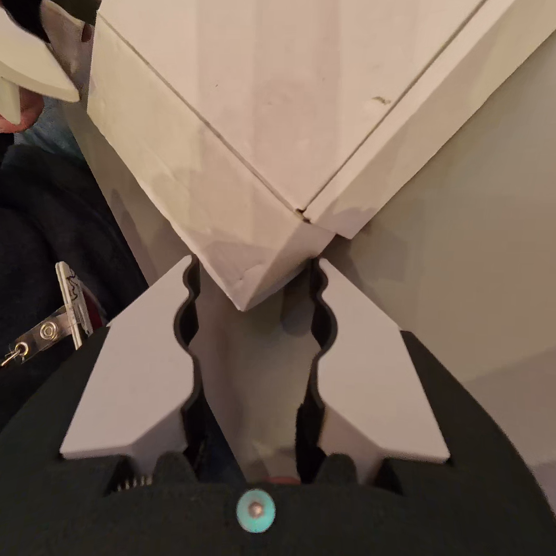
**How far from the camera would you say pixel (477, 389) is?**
13.3 centimeters

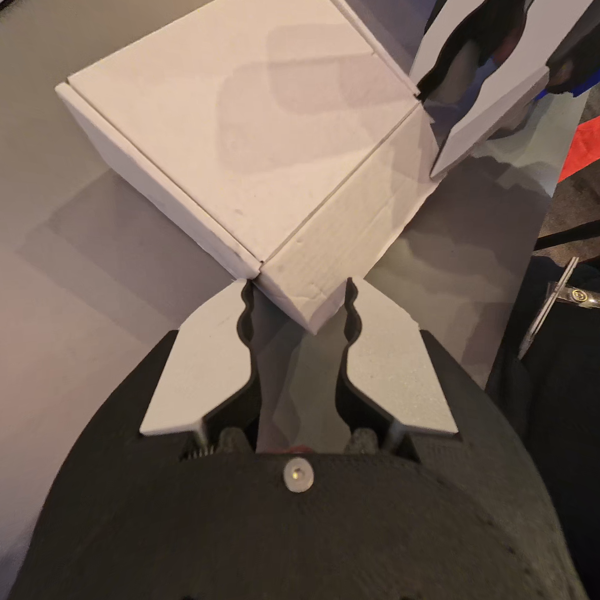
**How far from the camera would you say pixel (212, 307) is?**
10.2 centimeters

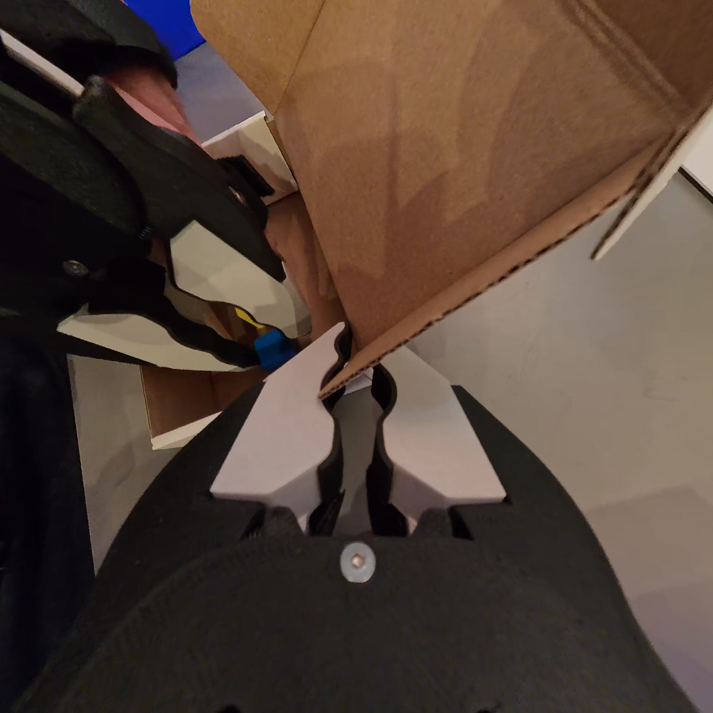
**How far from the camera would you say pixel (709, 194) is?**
15.6 centimeters

